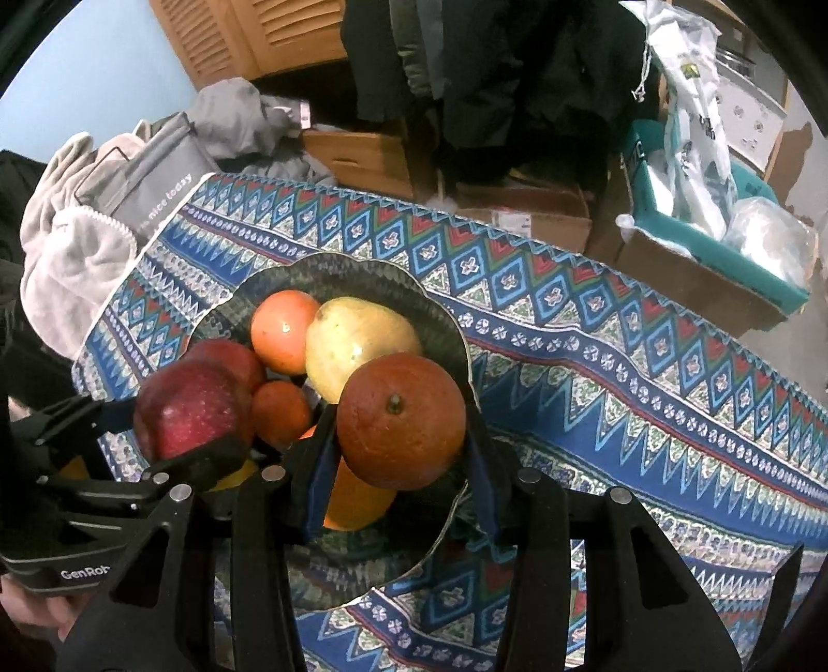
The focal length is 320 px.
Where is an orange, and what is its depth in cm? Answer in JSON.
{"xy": [280, 323], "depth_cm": 20.5}
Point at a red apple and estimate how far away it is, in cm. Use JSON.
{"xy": [239, 360], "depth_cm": 20.0}
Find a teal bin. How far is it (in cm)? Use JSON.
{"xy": [651, 220], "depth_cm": 27.2}
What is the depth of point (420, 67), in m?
0.353
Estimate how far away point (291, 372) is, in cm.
21.5
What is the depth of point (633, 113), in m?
0.290
